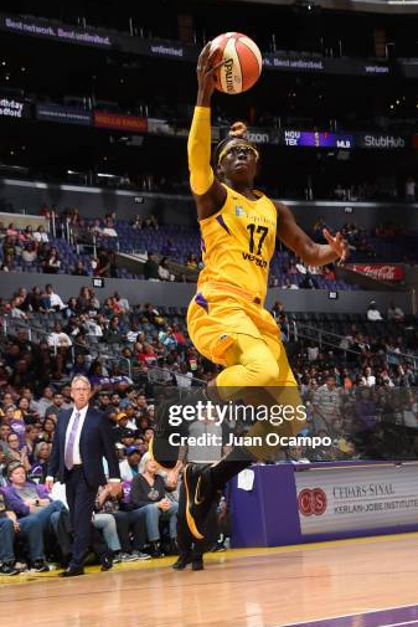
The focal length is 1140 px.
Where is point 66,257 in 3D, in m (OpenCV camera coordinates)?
(-3.79, -1.48, 30.29)

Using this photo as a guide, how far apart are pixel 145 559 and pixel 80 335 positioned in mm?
9285

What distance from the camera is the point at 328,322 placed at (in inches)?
1276

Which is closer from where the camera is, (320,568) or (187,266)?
(320,568)

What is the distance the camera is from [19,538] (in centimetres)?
1323

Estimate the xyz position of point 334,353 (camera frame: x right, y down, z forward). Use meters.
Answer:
(3.34, 1.06, 30.38)

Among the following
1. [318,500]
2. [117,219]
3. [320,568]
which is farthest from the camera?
[117,219]

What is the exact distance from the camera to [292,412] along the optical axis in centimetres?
652

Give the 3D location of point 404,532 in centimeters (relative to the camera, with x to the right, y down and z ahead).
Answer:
(308, 343, 1797)

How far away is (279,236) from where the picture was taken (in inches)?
289

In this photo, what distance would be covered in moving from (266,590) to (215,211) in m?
4.97

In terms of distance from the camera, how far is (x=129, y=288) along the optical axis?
30124 millimetres

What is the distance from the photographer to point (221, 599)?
9.94 metres

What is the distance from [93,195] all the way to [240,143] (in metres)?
31.9

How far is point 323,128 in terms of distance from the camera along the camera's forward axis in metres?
42.9

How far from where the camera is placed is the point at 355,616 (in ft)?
27.9

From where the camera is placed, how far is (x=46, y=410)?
1839 centimetres

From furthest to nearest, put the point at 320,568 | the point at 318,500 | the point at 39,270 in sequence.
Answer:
the point at 39,270 > the point at 318,500 > the point at 320,568

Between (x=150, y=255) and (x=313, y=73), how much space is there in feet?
44.6

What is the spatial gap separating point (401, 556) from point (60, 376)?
9.70 m

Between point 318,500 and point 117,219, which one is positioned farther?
point 117,219

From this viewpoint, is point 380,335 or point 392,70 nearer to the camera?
point 380,335

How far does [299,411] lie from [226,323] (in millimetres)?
683
